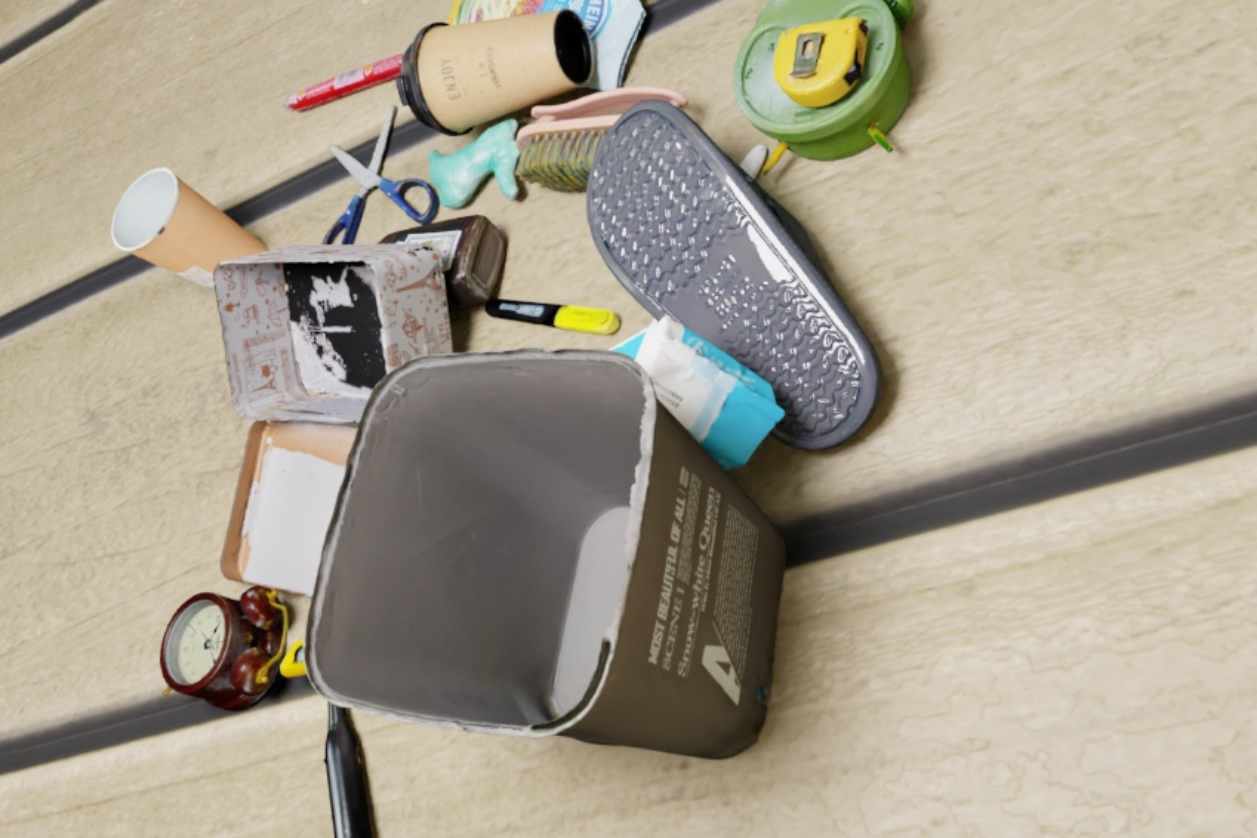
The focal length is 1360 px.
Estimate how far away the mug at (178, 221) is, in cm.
118.5
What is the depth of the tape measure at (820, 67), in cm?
87.7
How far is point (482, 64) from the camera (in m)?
1.024
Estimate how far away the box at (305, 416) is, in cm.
102.8
